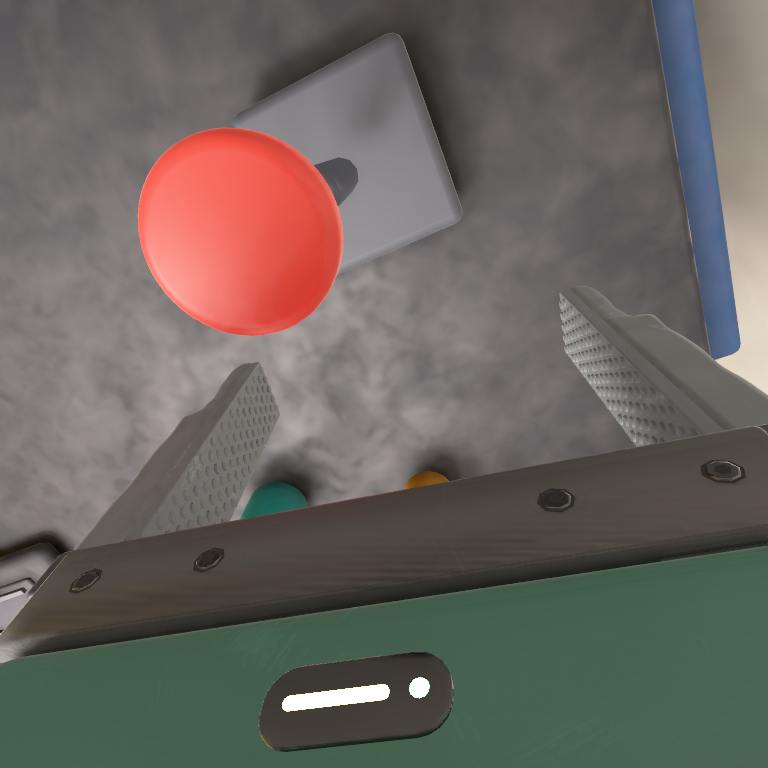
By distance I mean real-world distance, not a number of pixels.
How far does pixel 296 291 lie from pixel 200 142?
0.034m

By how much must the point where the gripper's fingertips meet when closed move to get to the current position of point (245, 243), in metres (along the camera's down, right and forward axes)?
(-0.020, -0.039, -0.080)

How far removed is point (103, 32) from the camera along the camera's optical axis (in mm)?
341

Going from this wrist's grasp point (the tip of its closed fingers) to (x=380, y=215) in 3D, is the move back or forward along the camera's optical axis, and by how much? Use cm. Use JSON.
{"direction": "forward", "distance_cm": 15.4}

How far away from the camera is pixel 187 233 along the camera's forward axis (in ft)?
0.345

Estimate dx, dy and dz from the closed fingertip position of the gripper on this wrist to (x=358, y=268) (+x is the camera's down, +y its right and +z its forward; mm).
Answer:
(-84, -30, 221)

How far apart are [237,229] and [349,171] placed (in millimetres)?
161

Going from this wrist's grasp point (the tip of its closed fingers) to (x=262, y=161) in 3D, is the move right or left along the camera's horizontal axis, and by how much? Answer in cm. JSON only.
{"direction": "left", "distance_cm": 3.4}

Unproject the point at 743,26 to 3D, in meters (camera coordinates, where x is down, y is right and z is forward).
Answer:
(-0.543, 0.546, 0.758)

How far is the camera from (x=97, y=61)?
348 millimetres

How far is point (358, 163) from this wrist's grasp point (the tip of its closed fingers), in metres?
0.196

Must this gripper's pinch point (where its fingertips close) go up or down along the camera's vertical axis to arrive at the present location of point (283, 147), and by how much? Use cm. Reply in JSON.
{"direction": "up", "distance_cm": 3.7}

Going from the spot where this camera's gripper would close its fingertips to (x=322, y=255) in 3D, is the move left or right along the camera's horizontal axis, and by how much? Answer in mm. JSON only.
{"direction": "left", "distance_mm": 23}

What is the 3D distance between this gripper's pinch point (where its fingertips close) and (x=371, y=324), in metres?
0.246

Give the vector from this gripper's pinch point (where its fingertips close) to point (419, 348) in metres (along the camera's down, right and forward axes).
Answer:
(-0.021, 0.021, 0.250)

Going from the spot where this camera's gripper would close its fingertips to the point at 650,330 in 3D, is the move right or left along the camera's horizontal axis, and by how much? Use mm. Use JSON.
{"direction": "right", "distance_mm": 58}

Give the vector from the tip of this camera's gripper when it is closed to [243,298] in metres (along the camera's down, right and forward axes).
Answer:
(-0.009, -0.041, -0.074)

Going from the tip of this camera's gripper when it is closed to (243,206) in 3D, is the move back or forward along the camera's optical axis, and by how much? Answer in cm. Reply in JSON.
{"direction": "back", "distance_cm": 8.3}

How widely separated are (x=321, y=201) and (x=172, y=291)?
39 mm

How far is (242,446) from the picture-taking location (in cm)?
15.8
